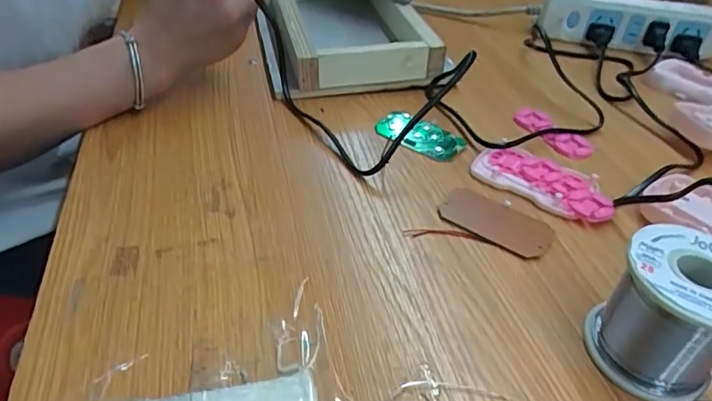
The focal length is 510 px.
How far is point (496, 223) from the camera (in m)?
0.346
